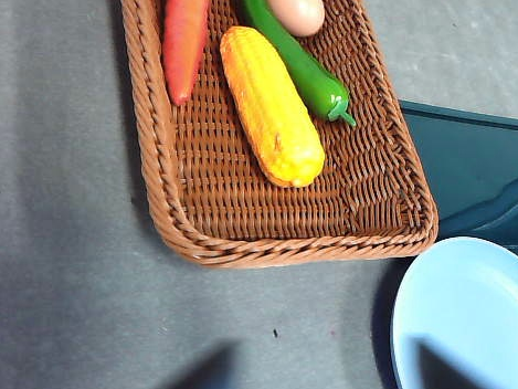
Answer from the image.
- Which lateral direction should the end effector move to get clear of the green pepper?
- Right
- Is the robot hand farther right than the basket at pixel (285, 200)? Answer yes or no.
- Yes
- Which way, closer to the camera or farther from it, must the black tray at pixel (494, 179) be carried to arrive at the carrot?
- Closer
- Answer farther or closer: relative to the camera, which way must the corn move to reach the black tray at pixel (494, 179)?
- Farther
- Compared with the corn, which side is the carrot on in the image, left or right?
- Left
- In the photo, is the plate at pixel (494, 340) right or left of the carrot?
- Right
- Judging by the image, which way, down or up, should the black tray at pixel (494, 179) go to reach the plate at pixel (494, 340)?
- Down
